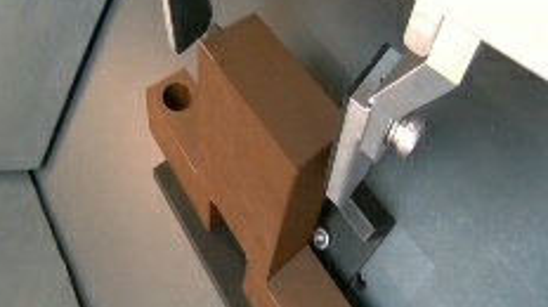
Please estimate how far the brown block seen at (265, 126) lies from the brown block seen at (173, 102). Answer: 0.128 metres
